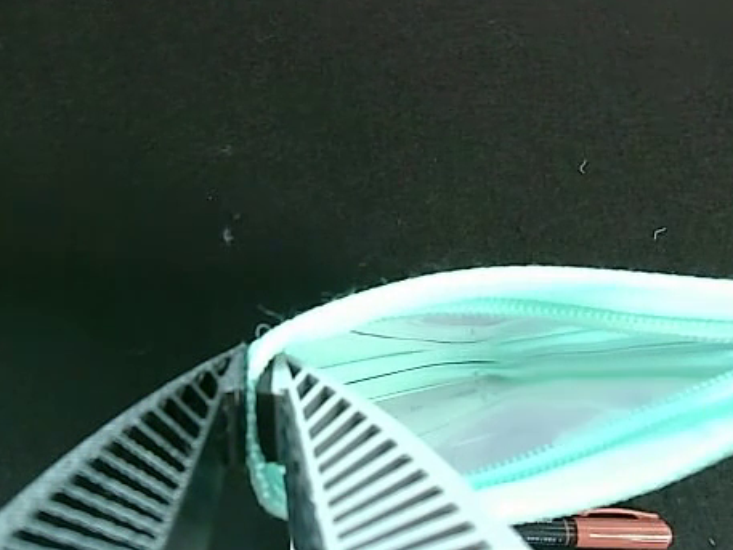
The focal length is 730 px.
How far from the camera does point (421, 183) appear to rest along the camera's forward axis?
307 mm

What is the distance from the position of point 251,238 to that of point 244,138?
0.139ft

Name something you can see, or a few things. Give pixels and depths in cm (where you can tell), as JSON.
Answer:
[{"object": "pouch", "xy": [562, 385]}, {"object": "brown pen", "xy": [602, 533], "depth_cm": 28.8}]

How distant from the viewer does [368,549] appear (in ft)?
0.287

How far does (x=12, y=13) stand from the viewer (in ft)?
0.959

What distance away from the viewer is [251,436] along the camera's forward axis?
125 mm

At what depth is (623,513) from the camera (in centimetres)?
29.4

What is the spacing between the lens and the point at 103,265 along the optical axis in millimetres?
283

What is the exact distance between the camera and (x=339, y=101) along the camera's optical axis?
30.7 cm

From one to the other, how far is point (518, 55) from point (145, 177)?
0.552ft

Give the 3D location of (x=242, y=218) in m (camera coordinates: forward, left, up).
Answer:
(0.294, 0.050, 0.023)

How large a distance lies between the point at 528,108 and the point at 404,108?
5.3 cm

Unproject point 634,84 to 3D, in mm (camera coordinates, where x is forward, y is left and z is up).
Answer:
(327, -116, 83)

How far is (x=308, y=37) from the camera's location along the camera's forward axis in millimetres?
309

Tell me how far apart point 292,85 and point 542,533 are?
0.663 ft
